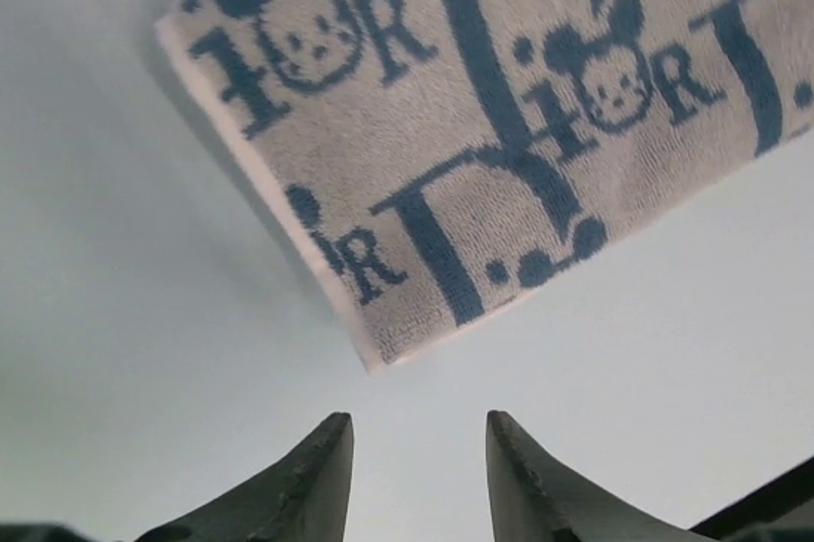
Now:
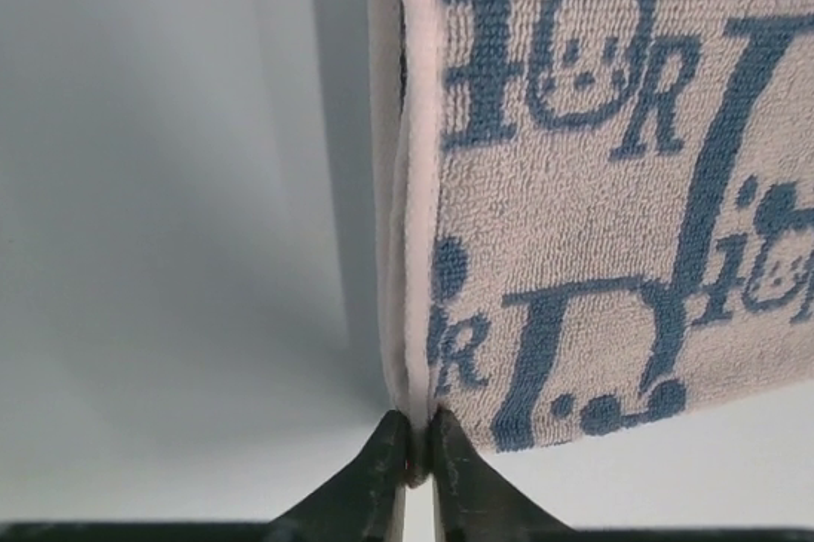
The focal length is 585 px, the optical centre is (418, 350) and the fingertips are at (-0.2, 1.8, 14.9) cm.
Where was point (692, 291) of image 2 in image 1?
[529, 139]
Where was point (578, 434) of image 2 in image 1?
[520, 292]
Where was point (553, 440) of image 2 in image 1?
[498, 304]
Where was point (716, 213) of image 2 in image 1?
[504, 77]
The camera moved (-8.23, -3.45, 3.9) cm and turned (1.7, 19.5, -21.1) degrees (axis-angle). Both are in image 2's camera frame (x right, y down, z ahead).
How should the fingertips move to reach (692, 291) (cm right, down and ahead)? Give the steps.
Match in image 1: (529, 139)
Lens distortion: small
Corrected for the turn = (529, 139) rotated by (-1.7, -19.5, 21.1) degrees = (396, 180)
Parallax in x = 396 - 692 = -296 px
Pixels from centre = 396 - 418 = -22 px
Depth = (focal length * move right - pixels from centre * move ahead) / parallax = (585 * (-8.23) - (-22) * 3.9) / (-296) = (-4814.55 - (-85.8)) / (-296) = -4728.75 / (-296) = 16.0 cm
Right of the camera: about 7.6 cm
Down from the camera: about -1.6 cm
From the fingertips = (right, down, depth) - fingertips = (7.6, -1.6, 16.0) - (-0.2, 1.8, 14.9) = (7.8, -3.4, 1.1) cm
Between the fingers? no
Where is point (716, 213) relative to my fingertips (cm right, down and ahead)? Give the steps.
Match in image 1: (504, 77)
Lens distortion: small
Corrected for the turn = (504, 77) rotated by (-1.7, -19.5, 21.1) degrees = (395, 114)
Parallax in x = 395 - 716 = -321 px
Pixels from centre = 395 - 418 = -23 px
Depth = (focal length * move right - pixels from centre * move ahead) / parallax = (585 * (-8.23) - (-23) * 3.9) / (-321) = (-4814.55 - (-89.7)) / (-321) = -4724.85 / (-321) = 14.7 cm
Right of the camera = (x - centre x) * depth / focal length = (716 - 418) * 14.7 / 585 = 7.5 cm
Down from the camera = (y - centre y) * depth / focal length = (213 - 350) * 14.7 / 585 = -3.4 cm
From the fingertips = (right, down, depth) - fingertips = (7.5, -3.4, 14.7) - (-0.2, 1.8, 14.9) = (7.7, -5.2, -0.2) cm
Between the fingers? no
